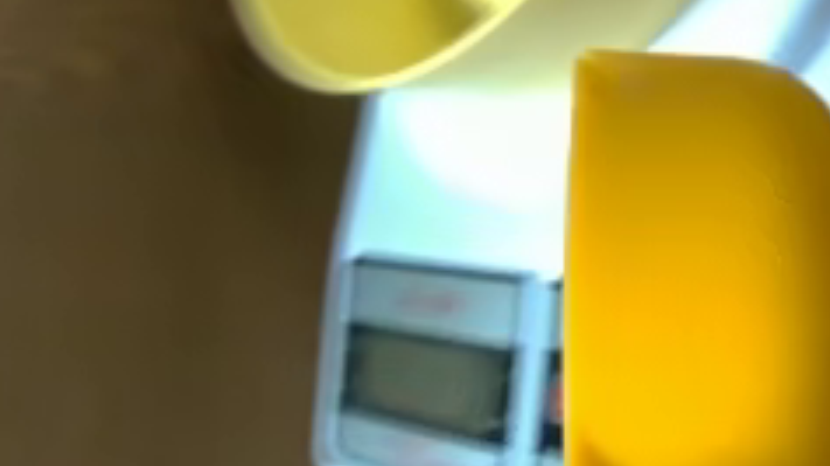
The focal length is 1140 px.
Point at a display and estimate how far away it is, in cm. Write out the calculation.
Position in the image: (429, 380)
Edges: (419, 425), (436, 339)
Span in pixels = sqrt((436 - 419)^2 + (425 - 339)^2) = 88 px
Real span: about 2.2 cm
Depth = focal length * real span / span in pixels = 1140 * 2.2 / 88 = 28.5 cm
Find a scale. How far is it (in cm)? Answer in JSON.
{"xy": [817, 5], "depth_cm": 21.2}
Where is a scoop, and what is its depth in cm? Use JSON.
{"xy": [716, 215], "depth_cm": 10.3}
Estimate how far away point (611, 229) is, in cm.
10.2
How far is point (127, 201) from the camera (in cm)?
43.6
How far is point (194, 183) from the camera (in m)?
0.41
